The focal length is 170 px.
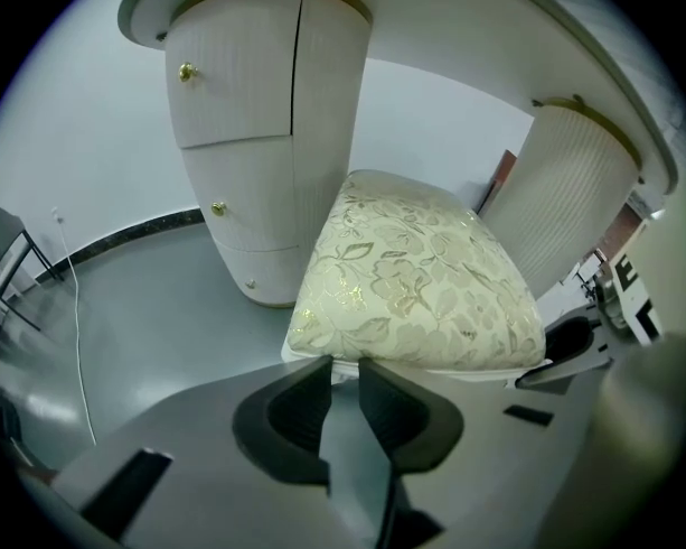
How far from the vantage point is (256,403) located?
5.4 cm

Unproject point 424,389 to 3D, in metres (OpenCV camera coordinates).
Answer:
(0.037, 0.052, 0.063)

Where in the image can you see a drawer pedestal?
[263,159]

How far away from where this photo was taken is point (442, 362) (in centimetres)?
10.7

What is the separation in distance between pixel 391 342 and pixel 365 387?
0.112 ft

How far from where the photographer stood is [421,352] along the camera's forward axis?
0.351ft

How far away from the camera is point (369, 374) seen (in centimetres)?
9.3

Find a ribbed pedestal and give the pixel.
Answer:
(564, 204)

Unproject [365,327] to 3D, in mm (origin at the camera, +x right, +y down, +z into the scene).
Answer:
(15, 36, 109)

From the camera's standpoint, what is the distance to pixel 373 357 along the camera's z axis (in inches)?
4.17

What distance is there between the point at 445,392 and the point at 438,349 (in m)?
0.054

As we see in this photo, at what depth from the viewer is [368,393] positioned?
93 millimetres

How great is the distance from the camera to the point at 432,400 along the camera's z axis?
0.056 meters

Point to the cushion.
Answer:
[421,276]

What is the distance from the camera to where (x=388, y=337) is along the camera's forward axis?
10.8cm
